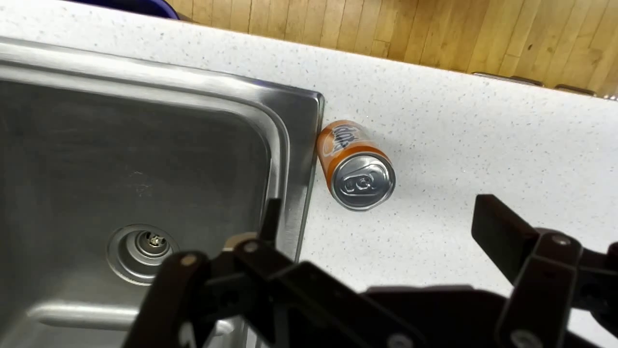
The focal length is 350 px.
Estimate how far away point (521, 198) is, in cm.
42.9
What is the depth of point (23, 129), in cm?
47.5
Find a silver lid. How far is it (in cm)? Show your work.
Position in the image: (363, 175)
Endpoints: (334, 197), (390, 165)
Size in the image = √((390 - 334)² + (197 - 165)²) = 64 px
Real size ≈ 5.2 cm
Distance = focal length · real size / size in the image = 350 · 5.2 / 64 = 28.4 cm
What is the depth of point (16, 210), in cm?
51.3
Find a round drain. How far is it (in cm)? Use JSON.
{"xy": [140, 245], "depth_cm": 59.0}
